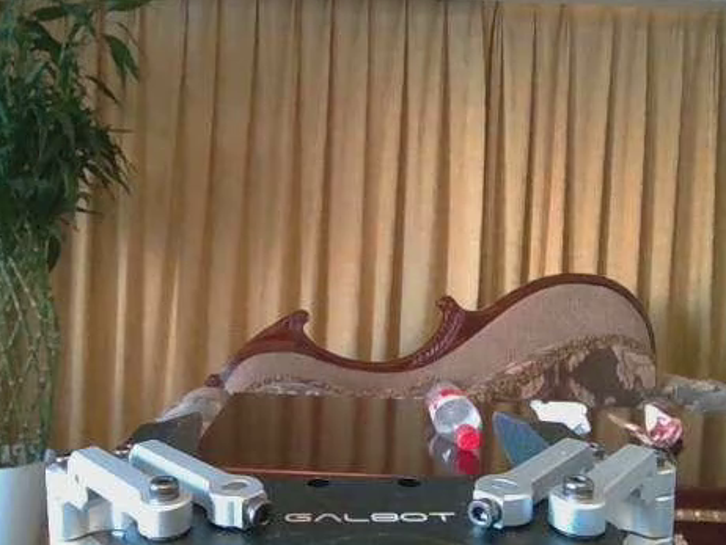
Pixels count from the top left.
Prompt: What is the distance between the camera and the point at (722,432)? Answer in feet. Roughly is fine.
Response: 3 ft

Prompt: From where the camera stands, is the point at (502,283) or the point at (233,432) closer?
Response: the point at (233,432)

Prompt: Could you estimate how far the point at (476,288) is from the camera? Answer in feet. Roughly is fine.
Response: 9 ft

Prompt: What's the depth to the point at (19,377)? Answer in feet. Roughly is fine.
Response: 7 ft

